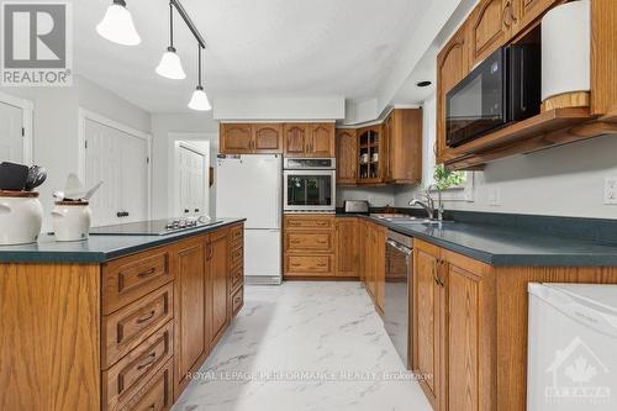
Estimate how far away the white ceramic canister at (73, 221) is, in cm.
121.6
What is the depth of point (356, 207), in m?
4.270
